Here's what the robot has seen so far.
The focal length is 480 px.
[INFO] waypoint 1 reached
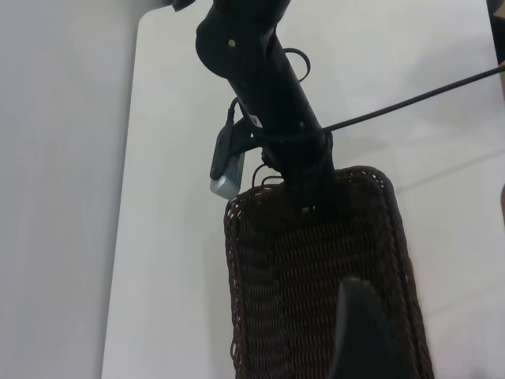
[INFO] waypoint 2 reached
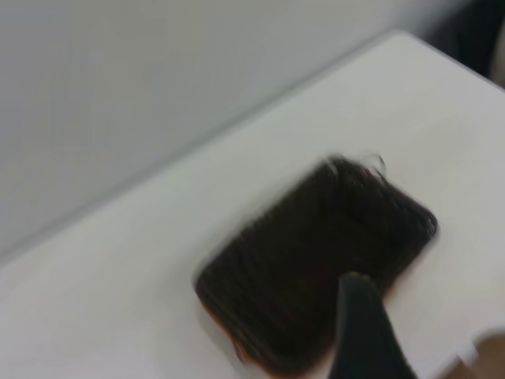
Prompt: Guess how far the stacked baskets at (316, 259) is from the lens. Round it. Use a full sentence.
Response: In this image, the depth of the stacked baskets at (316, 259) is roughly 0.75m.

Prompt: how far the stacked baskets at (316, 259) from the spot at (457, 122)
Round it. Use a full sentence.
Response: The distance separating the stacked baskets at (316, 259) and the spot at (457, 122) is roughly 0.44m.

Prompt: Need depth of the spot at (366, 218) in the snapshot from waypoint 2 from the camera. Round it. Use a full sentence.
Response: The picture puts the spot at (366, 218) in the snapshot from waypoint 2 at a depth of 0.76m.

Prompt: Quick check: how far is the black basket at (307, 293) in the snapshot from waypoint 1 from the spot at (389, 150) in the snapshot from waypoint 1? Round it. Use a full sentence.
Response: The segment joining the black basket at (307, 293) in the snapshot from waypoint 1 and the spot at (389, 150) in the snapshot from waypoint 1 has a length of 0.23m.

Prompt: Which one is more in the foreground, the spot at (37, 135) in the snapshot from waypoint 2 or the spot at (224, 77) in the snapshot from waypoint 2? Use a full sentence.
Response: Out of the spot at (37, 135) in the snapshot from waypoint 2 and the spot at (224, 77) in the snapshot from waypoint 2, closest to the camera is the spot at (37, 135) in the snapshot from waypoint 2.

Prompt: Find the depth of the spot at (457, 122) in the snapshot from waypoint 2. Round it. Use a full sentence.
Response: The spot at (457, 122) in the snapshot from waypoint 2 lies at roughly 0.95m from the camera.

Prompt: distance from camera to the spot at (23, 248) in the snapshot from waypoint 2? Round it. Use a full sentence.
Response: The depth of the spot at (23, 248) in the snapshot from waypoint 2 is 0.83m.

